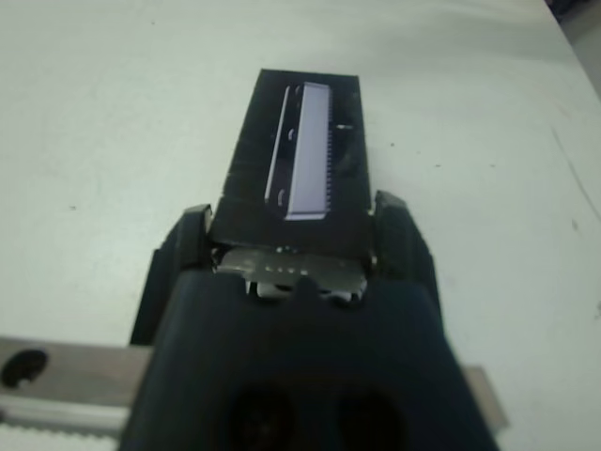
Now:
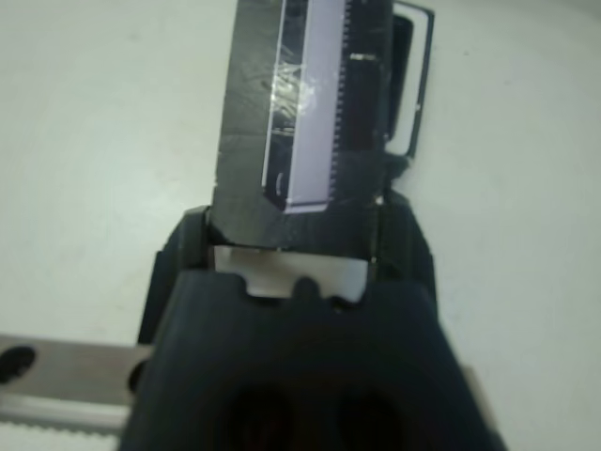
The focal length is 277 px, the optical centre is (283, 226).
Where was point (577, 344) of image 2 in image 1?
[549, 434]
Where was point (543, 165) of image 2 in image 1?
[486, 245]
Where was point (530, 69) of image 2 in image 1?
[456, 138]
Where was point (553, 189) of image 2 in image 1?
[501, 269]
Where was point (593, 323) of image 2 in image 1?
[563, 407]
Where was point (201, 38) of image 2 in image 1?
[142, 193]
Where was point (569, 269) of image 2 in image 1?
[531, 354]
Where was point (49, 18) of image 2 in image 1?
out of view
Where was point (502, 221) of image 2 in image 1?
[458, 318]
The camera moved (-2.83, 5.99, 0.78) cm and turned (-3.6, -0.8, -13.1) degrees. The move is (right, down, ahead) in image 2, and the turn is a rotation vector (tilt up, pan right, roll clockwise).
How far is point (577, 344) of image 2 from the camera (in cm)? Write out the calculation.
Match in image 1: (549, 434)
Lens distortion: too large to triangulate
Depth ≈ 11.4 cm
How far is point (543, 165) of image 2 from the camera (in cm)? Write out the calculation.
Match in image 1: (486, 245)
Lens distortion: small
Without the rotation = (486, 245) rotated by (3.6, 0.8, 13.1) degrees = (483, 274)
Parallax in y = 274 − 165 = 109 px
Pixels from centre = 274 − 226 = 48 px
Depth = (focal length × move down − pixels from centre × move ahead) / parallax = (277 × 5.99 − 48 × 0.78) / 109 = (1659.23 − 37.44) / 109 = 1621.79 / 109 = 14.9 cm
